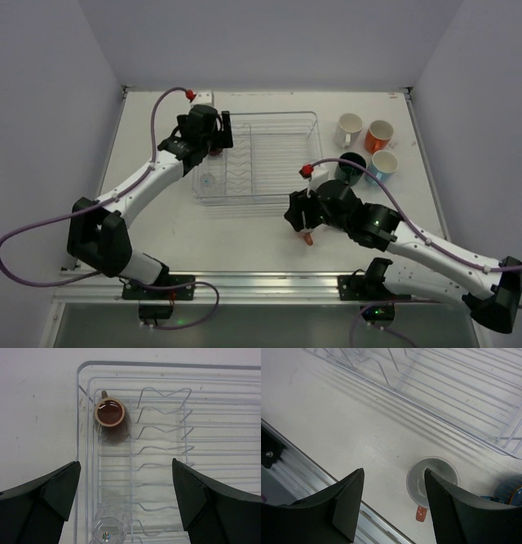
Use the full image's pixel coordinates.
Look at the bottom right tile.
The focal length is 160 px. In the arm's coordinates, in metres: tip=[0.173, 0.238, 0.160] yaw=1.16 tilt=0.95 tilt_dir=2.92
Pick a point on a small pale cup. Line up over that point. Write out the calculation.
Small pale cup: at (444, 469)
Where the gripper would land: (415, 462)
Gap right in the image ≈ 0.048 m
Gap up in the image ≈ -0.007 m
Image right, in the arm's axes = (cos(yaw), sin(yaw)) = (cos(1.16), sin(1.16)) = (0.399, 0.917)
Image up, in the arm's axes = (-sin(yaw), cos(yaw)) = (-0.917, 0.399)
Move = gap right × image right + gap up × image up = 0.048 × (0.399, 0.917) + (-0.007) × (-0.917, 0.399) = (0.026, 0.041) m
Goal = tip + move = (0.173, 0.238) + (0.026, 0.041) = (0.199, 0.279) m
Length of the move = √(0.026² + 0.041²) = 0.049 m
Lined up before the move (within 0.02 m)? 0.049 ≥ 0.02, so no
